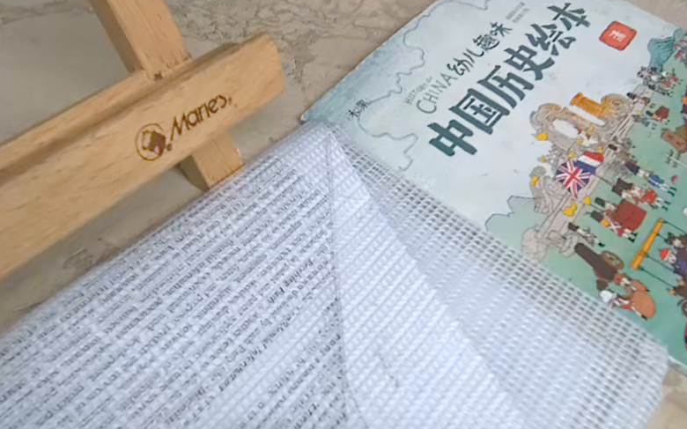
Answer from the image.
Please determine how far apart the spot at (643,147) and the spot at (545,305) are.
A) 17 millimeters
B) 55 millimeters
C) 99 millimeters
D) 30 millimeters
C
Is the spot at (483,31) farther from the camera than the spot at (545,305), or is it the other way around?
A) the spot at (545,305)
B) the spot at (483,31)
B
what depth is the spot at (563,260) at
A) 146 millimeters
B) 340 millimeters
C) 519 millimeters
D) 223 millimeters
D
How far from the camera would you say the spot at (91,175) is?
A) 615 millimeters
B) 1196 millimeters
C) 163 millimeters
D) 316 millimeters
C
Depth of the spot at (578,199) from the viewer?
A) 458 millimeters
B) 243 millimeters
B
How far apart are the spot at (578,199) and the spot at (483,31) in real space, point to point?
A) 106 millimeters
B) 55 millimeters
A
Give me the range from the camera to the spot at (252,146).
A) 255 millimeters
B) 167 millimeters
A
